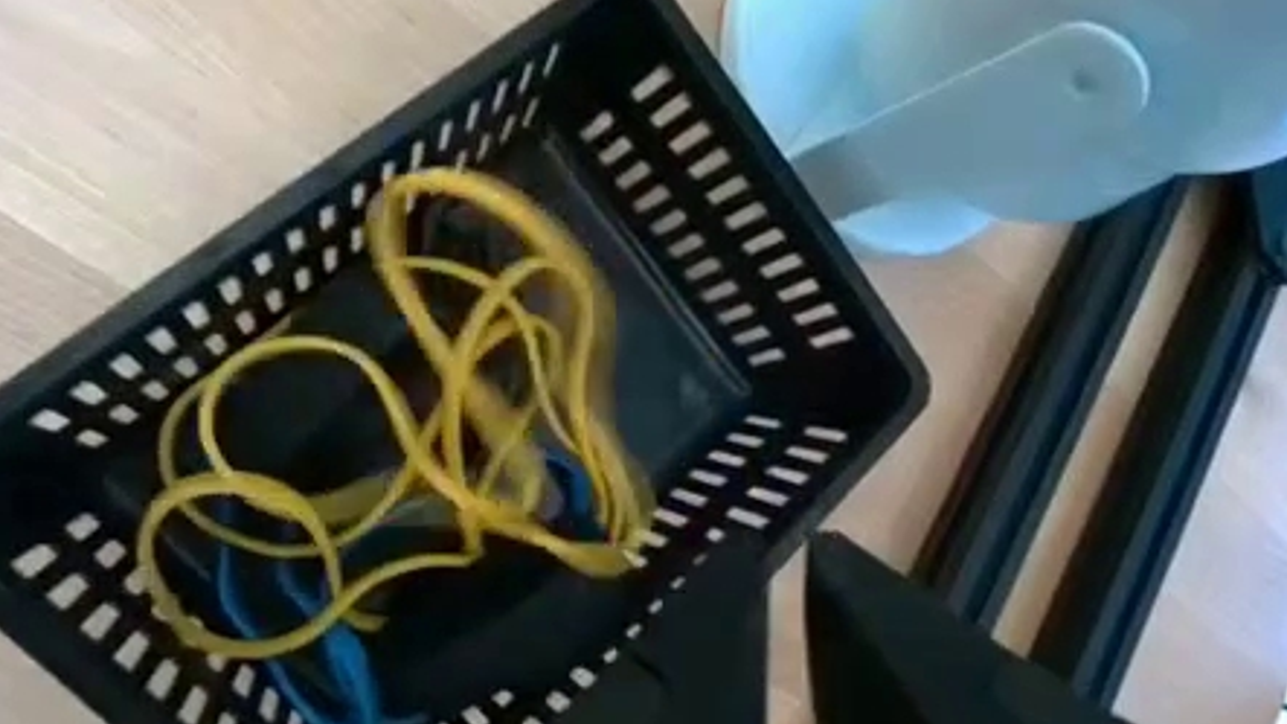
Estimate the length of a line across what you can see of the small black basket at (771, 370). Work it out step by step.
Actual size ≈ 15.7 cm
Opposite edges: (77, 693), (803, 190)
Size in the image = √((803 − 77)² + (693 − 190)²) = 883 px
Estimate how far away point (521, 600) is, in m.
0.210
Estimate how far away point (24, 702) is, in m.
0.182
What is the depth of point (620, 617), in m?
0.204
